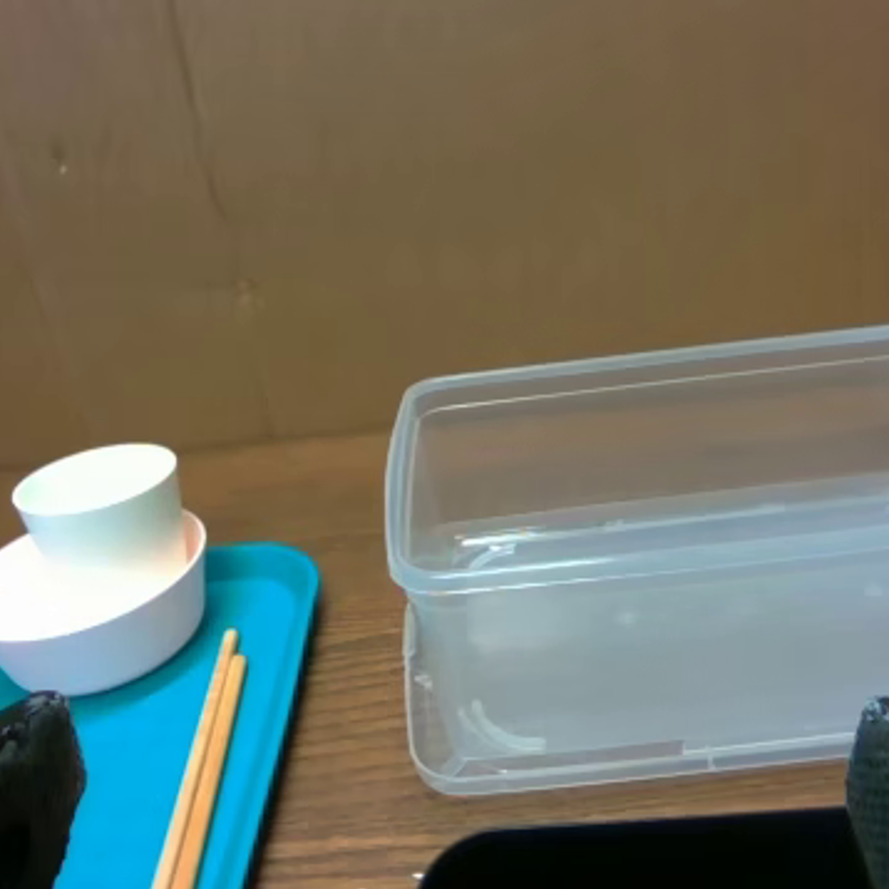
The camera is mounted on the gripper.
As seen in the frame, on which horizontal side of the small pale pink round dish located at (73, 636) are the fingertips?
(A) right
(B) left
A
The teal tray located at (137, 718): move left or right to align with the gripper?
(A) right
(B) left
A
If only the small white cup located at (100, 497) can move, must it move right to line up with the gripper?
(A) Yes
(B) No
A
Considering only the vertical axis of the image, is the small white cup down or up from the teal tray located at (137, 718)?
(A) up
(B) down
A
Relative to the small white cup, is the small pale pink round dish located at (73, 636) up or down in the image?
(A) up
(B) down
B
